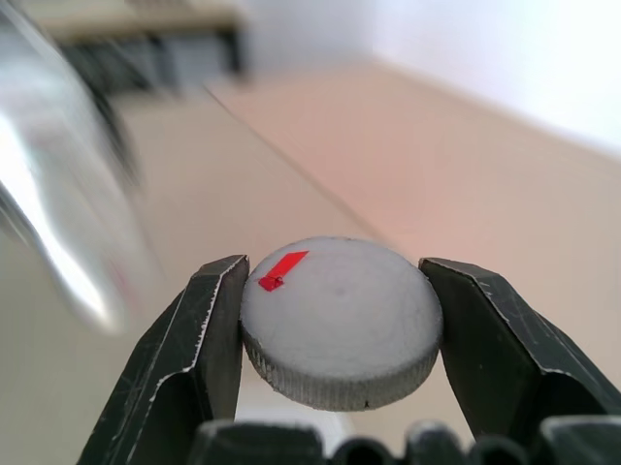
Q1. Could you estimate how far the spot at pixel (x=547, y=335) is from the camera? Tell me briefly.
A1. 6.3 cm, roughly.

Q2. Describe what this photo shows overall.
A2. A close-up view shows a round grey cap-like object with a ribbed edge and a red mark on top, held between two dark gripper fingers. Behind it is a blurry pale tan surface with a seam running across it, along with a shiny silvery shape on the left. The top of the background is bright and out of focus.

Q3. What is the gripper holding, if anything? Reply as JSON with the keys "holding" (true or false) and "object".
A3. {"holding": true, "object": "round grey cap-like object with a ribbed edge and a red mark on top"}

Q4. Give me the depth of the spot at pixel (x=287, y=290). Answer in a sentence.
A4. The depth is 9.0 cm.

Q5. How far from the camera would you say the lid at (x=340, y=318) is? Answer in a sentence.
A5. It's about 8.2 cm away.

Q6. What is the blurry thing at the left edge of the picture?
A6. It is a shiny, silvery object that is too blurred to identify for certain.

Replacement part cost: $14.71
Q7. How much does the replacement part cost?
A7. $14.71

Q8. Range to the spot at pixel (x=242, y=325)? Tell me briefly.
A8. 8.4 cm.

